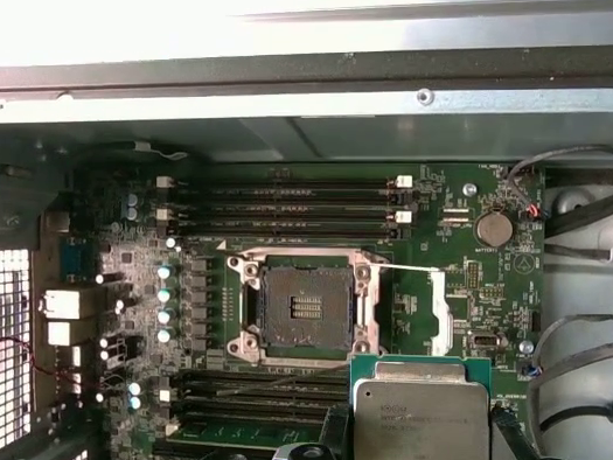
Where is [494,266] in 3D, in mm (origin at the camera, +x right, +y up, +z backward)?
(113, -22, -272)

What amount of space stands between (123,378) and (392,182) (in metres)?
0.217

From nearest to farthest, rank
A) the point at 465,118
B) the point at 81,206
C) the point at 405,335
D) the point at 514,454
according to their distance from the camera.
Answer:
the point at 514,454, the point at 465,118, the point at 405,335, the point at 81,206

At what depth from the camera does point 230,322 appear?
29.8cm

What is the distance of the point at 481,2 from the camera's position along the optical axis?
11.52 inches

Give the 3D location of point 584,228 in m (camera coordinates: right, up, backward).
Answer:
(0.173, 0.001, -0.280)

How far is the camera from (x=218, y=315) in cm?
30.0

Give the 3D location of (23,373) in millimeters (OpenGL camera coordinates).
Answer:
(-167, -85, -276)

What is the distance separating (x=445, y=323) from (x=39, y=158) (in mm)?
234

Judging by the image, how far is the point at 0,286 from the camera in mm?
261

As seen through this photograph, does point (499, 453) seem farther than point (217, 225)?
No

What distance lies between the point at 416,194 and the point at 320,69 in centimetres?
15.4

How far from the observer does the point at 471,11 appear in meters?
0.294

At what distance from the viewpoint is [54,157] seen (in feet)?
0.852

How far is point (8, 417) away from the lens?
10.40 inches

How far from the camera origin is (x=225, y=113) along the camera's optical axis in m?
0.146

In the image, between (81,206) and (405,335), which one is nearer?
(405,335)

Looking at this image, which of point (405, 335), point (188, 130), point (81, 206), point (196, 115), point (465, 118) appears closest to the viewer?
point (196, 115)

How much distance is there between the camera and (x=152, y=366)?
30.7 cm

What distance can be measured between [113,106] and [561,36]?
27.2 cm

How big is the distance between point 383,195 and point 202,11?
0.179m

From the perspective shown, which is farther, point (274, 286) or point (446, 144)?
point (274, 286)
